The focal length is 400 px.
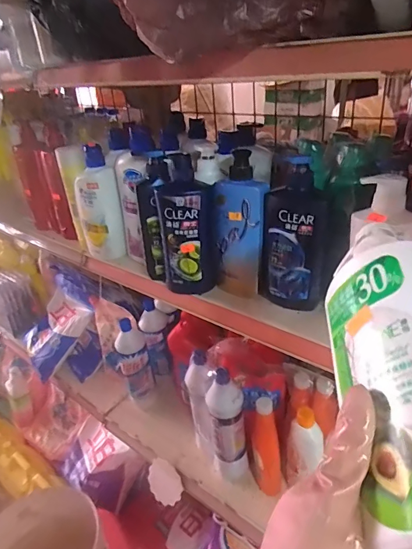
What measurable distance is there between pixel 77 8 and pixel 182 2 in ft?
0.850

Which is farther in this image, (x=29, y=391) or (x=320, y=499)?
(x=29, y=391)

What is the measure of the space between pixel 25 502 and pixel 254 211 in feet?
2.324

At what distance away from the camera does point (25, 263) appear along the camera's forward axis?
1.486 meters

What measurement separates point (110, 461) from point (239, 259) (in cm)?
86.1

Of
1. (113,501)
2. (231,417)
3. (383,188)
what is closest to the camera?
(383,188)

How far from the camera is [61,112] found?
40.00 inches

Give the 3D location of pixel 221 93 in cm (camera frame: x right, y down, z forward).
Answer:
(3.0, -35.7, 79.4)

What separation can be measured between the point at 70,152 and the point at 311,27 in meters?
0.530

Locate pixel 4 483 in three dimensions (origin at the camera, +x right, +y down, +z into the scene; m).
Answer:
(-0.689, 0.716, 1.380)

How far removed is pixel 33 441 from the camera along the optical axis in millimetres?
1463

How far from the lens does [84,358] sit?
3.943 ft

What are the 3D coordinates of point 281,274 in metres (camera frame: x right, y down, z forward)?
(0.114, 0.000, 0.602)

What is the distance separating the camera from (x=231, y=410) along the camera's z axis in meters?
0.776

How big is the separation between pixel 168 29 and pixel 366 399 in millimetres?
375

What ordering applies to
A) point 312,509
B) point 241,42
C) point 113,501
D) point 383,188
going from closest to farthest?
1. point 312,509
2. point 241,42
3. point 383,188
4. point 113,501

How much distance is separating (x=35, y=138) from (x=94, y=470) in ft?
3.013

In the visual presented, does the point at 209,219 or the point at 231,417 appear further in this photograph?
the point at 231,417

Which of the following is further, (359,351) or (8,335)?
(8,335)

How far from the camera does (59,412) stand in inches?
57.97

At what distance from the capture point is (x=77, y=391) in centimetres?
116.0

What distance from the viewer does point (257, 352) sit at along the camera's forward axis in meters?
0.843

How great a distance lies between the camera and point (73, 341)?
120.4 centimetres
